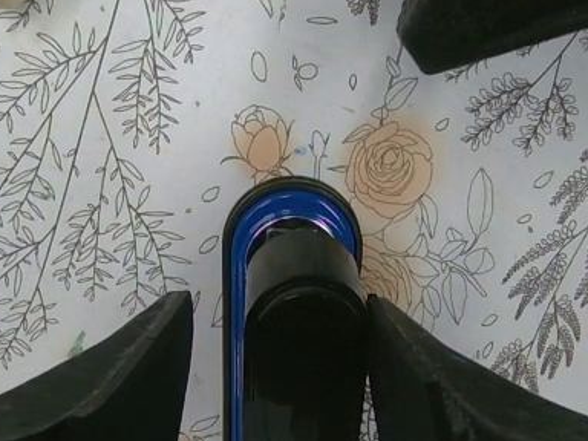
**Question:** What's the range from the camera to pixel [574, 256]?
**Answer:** 192 millimetres.

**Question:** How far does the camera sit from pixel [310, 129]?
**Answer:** 177 millimetres.

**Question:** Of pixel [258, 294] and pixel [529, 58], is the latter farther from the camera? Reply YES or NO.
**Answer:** YES.

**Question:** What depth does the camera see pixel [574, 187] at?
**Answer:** 187 millimetres.

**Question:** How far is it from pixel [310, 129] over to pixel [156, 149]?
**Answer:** 45 millimetres.

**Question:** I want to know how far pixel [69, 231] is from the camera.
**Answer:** 178 millimetres.

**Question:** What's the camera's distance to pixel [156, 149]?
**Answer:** 175 millimetres.

